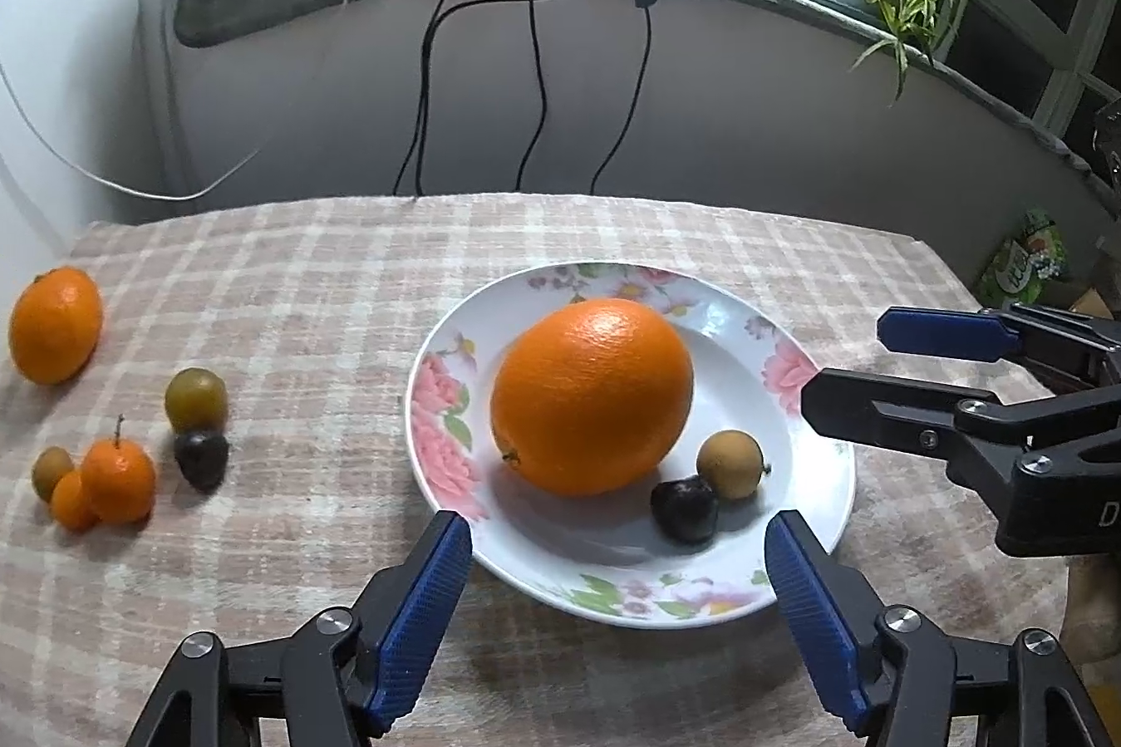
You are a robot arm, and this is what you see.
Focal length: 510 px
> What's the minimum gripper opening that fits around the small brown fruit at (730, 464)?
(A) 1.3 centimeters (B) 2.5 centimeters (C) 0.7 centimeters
B
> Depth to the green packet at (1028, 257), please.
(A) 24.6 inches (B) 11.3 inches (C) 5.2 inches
A
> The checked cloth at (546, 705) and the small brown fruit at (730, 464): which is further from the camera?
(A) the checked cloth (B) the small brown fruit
B
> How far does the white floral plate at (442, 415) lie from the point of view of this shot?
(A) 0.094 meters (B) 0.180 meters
B
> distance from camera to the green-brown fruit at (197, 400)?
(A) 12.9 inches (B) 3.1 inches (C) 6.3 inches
C
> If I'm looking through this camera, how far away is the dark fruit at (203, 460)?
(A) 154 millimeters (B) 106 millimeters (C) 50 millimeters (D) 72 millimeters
A
